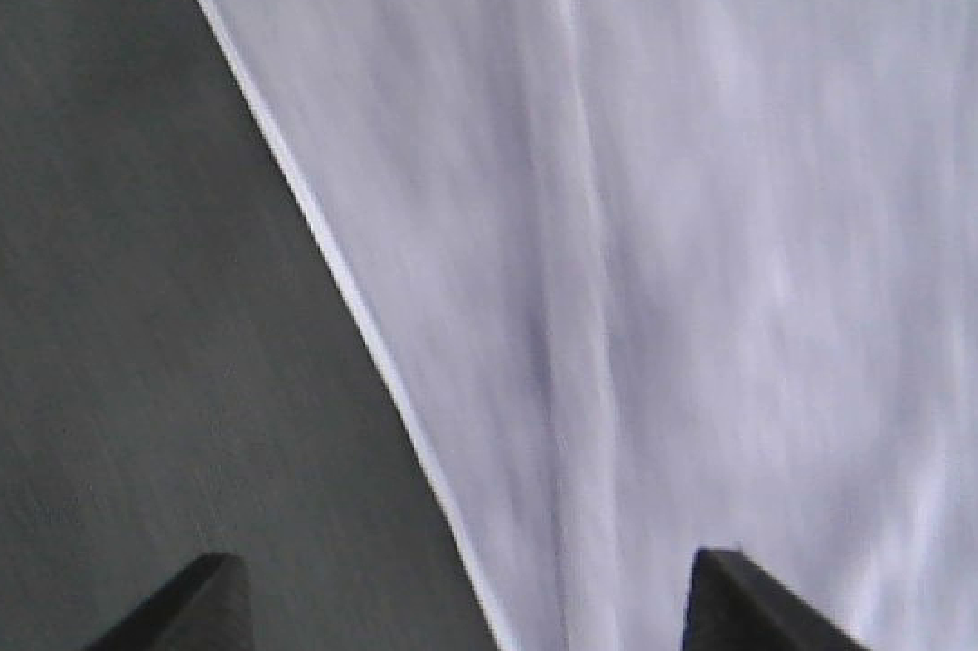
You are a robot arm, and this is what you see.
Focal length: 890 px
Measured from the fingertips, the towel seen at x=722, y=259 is 0.211 metres away.
